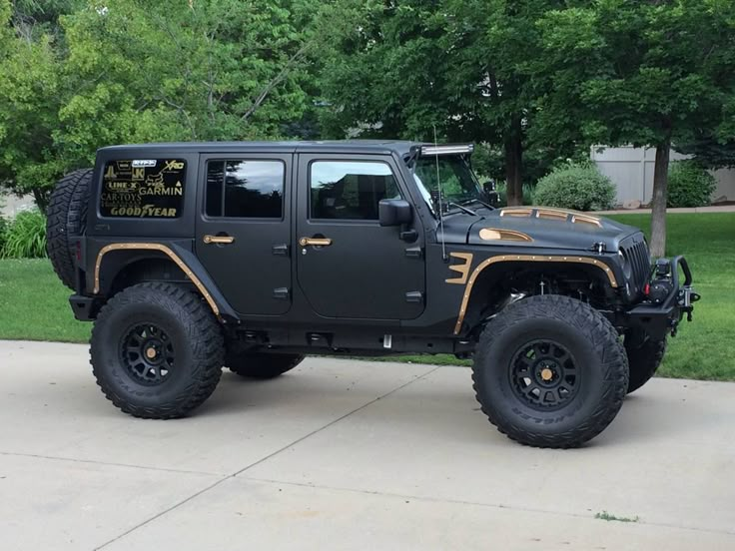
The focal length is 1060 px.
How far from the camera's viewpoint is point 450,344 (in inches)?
287

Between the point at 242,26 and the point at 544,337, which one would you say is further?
the point at 242,26

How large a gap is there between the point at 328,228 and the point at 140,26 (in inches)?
316

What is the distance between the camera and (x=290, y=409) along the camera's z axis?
26.1ft

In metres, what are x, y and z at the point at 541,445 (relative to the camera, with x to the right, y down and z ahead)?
(1.10, 1.08, 6.69)

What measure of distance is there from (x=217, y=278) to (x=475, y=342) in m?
1.87

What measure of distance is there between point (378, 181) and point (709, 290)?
22.8 feet

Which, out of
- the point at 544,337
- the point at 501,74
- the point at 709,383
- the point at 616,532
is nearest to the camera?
the point at 616,532

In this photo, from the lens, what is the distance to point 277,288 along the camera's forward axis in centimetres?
734

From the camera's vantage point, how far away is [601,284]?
6918 millimetres

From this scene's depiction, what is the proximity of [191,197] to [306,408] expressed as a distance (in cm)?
182

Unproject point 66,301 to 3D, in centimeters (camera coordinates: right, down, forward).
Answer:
(-364, 32, 1278)

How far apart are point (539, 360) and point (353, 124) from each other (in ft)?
47.1

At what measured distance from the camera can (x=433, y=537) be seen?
519 centimetres

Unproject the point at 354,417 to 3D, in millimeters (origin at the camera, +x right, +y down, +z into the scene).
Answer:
(-98, 1035, 7680)

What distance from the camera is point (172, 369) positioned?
7480mm

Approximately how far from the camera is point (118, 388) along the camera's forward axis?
757 centimetres

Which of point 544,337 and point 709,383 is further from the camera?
point 709,383

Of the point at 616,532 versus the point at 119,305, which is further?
the point at 119,305

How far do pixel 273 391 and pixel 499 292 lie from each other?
2.29 m

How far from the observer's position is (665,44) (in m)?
15.4

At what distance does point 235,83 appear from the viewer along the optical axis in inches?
595

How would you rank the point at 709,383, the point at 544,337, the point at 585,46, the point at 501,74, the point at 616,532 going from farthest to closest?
the point at 501,74, the point at 585,46, the point at 709,383, the point at 544,337, the point at 616,532
